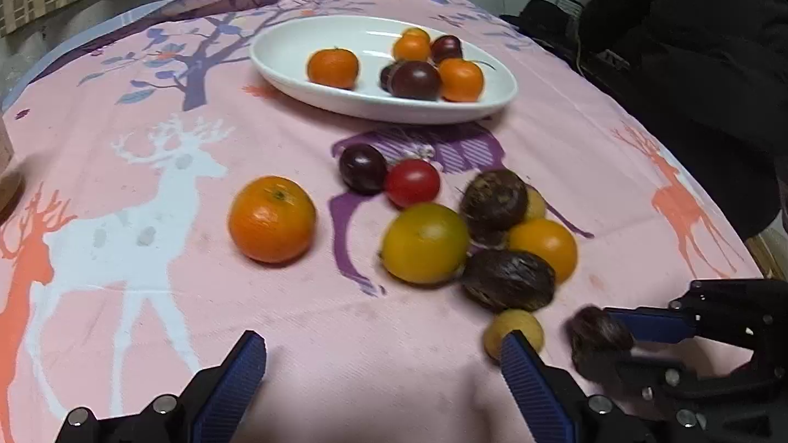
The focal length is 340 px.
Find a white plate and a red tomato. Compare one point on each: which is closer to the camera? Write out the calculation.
White plate: at (281, 52), depth ~ 28.4 cm
Red tomato: at (412, 181), depth ~ 17.7 cm
Depths: 17.7 < 28.4
Answer: red tomato
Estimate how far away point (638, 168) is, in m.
0.278
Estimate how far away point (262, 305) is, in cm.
14.2
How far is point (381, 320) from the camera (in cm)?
14.5
